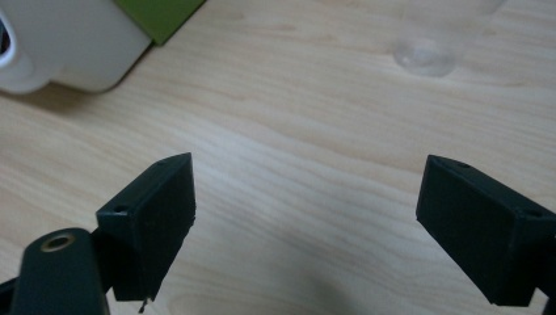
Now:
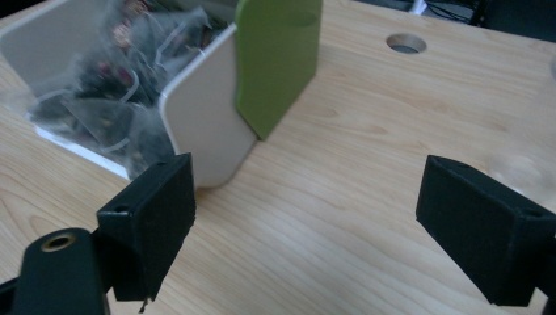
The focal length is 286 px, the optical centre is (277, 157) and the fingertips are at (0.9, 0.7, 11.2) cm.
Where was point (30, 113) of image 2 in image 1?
out of view
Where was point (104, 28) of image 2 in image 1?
out of view
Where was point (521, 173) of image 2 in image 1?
[424, 54]
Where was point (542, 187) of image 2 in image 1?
[442, 63]
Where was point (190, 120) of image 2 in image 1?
out of view
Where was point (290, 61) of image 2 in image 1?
out of view
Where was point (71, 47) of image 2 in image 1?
out of view
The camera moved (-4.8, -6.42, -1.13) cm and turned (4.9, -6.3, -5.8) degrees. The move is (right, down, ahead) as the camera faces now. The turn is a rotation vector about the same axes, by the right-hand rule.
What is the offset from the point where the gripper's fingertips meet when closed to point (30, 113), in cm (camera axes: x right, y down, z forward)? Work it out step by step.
In image 1: out of view, so can't triangulate
Depth ≈ 18.4 cm
Right of the camera ≈ -16.1 cm
Down from the camera ≈ -2.8 cm
From the fingertips = (right, down, depth) - fingertips = (-16.1, -2.8, 18.4) - (0.9, 0.7, 11.2) = (-17.0, -3.5, 7.2) cm
Between the fingers? no
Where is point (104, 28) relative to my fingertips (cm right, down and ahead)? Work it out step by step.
In image 1: out of view, so can't triangulate
Depth ≈ 22.0 cm
Right of the camera ≈ -13.5 cm
Down from the camera ≈ -10.0 cm
From the fingertips = (right, down, depth) - fingertips = (-13.5, -10.0, 22.0) - (0.9, 0.7, 11.2) = (-14.4, -10.7, 10.8) cm
Between the fingers? no
